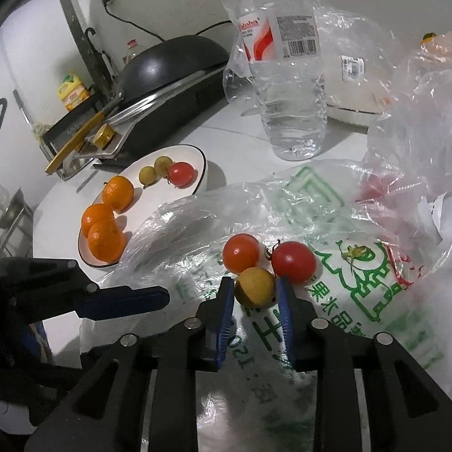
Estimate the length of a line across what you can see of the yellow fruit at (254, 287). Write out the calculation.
Real size ≈ 2.4 cm
Edge pixels: (254, 267), (255, 308)
Size in pixels = √((255 − 254)² + (308 − 267)²) = 41 px
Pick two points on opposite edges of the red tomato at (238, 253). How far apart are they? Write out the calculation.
Real size ≈ 2.6 cm
Edge pixels: (223, 261), (259, 243)
Size in pixels = √((259 − 223)² + (261 − 243)²) = 40 px
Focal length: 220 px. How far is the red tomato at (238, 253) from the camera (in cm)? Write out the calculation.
Distance from the camera = focal length × real size ÷ size in pixels = 220 × 2.6 ÷ 40 = 14.3 cm
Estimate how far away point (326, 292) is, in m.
0.127
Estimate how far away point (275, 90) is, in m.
0.161
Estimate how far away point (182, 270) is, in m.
0.157
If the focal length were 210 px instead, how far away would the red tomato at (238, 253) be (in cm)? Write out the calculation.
Distance from the camera = focal length × real size ÷ size in pixels = 210 × 2.6 ÷ 40 = 13.7 cm
